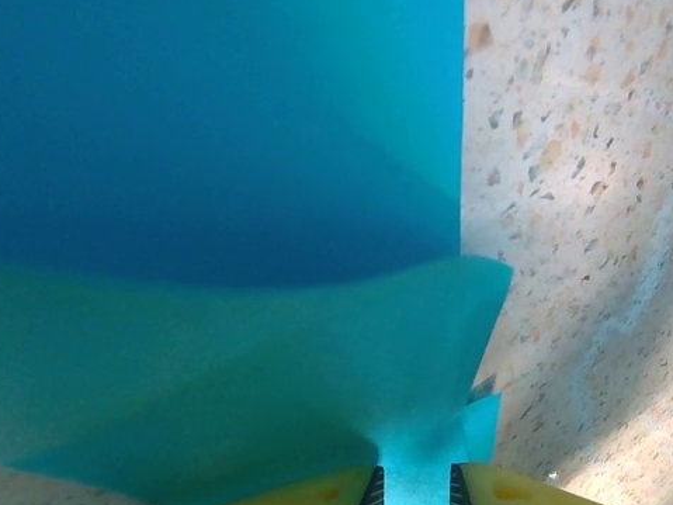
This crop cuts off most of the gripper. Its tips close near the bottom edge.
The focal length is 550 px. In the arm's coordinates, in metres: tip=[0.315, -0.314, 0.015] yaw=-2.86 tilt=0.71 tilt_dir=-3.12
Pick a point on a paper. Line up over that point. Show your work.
Paper: at (211, 159)
Where the gripper would land: (395, 467)
Error right in the image ≈ -0.018 m
Error up in the image ≈ 0.063 m
Image right, in the arm's axes = (cos(yaw), sin(yaw)) = (cos(-2.86), sin(-2.86)) = (-0.961, -0.278)
Image up, in the arm's axes = (-sin(yaw), cos(yaw)) = (0.278, -0.961)
Move = error right · image right + error up · image up = -0.018 · (-0.961, -0.278) + 0.063 · (0.278, -0.961) = (0.035, -0.056) m
New position = tip + move = (0.315, -0.314) + (0.035, -0.056) = (0.350, -0.370) m
Distance to move = √(0.035² + (-0.056)²) = 0.066 m
Lined up before moving (within 0.02 m)? 0.066 ≥ 0.02, so no
